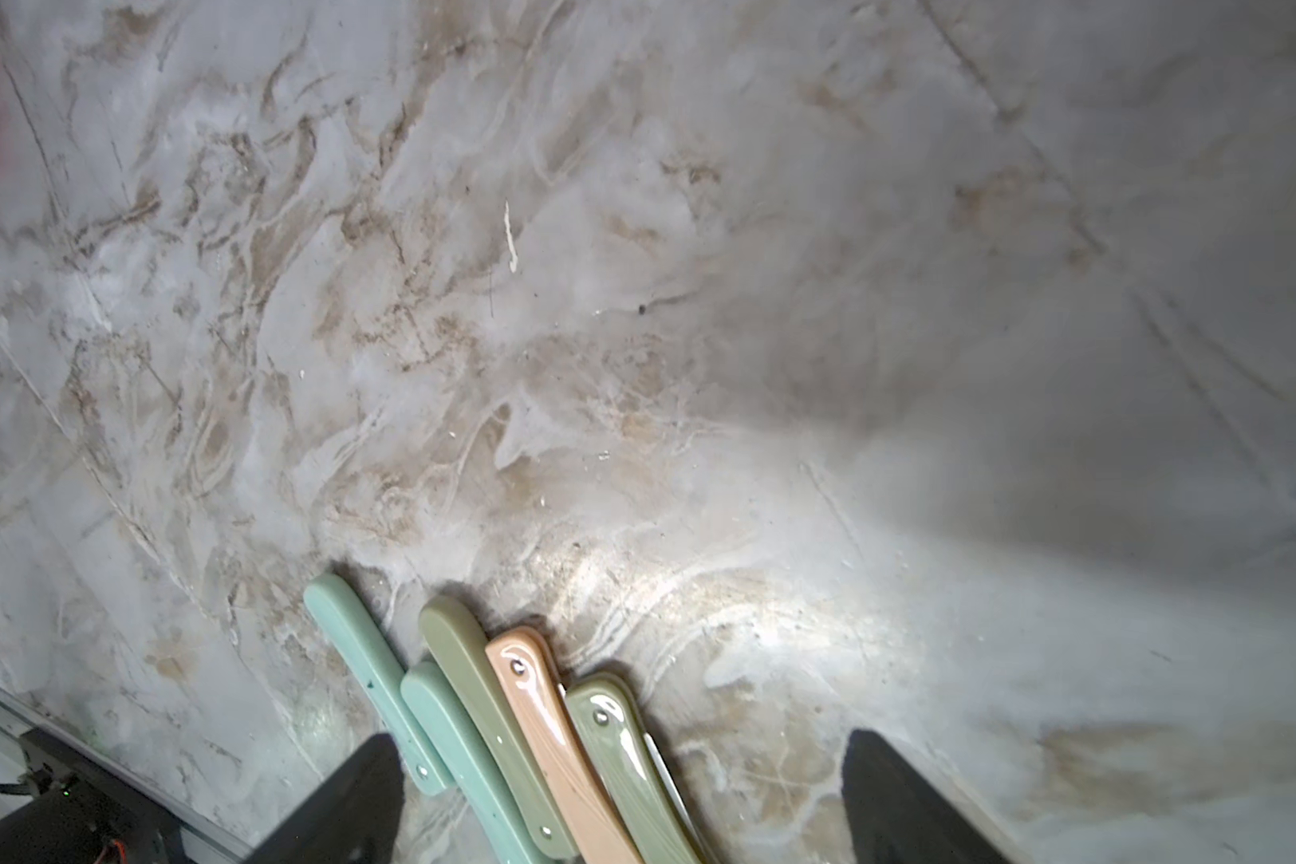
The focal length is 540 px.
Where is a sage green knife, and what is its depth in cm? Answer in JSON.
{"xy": [453, 633], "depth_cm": 19.4}
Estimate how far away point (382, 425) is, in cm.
19.9
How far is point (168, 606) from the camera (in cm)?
29.6
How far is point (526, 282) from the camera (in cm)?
16.2
